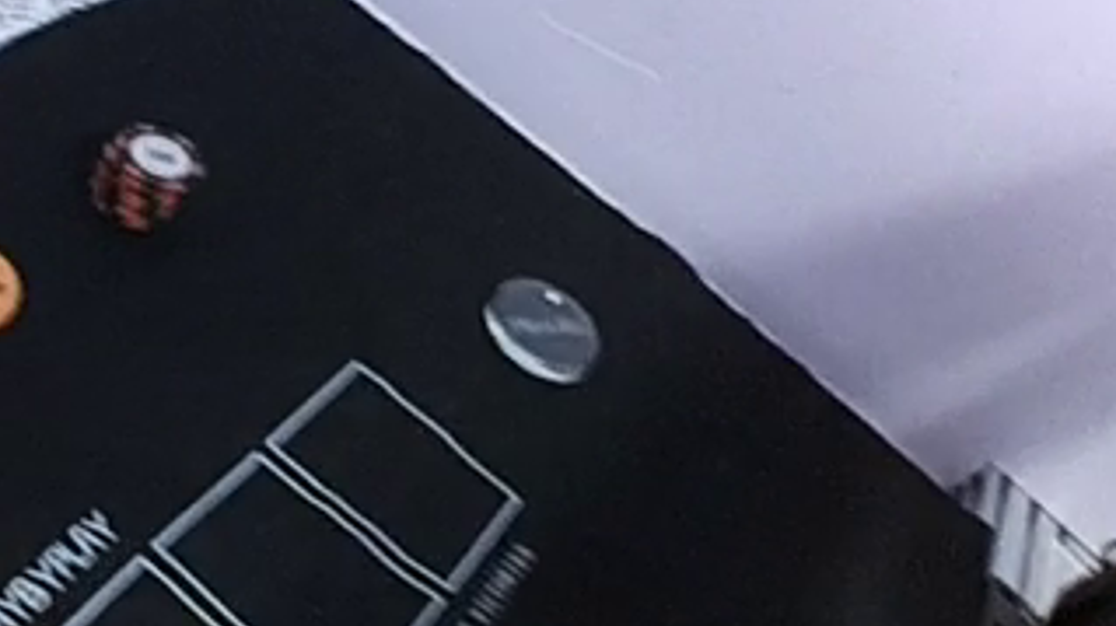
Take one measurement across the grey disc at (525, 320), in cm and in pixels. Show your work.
Physical size ≈ 6.2 cm
Opposite edges: (490, 299), (592, 360)
Apparent size = √((592 − 490)² + (360 − 299)²) = 119 px
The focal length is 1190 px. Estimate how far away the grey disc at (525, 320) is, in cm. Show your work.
Distance from the camera = focal length × physical size ÷ apparent size = 1190 × 6.2 ÷ 119 = 62.0 cm
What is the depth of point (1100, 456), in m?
0.712
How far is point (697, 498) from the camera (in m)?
0.584
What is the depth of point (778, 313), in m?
0.786
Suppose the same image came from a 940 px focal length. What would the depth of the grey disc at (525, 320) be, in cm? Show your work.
Distance from the camera = focal length × physical size ÷ apparent size = 940 × 6.2 ÷ 119 = 49.0 cm
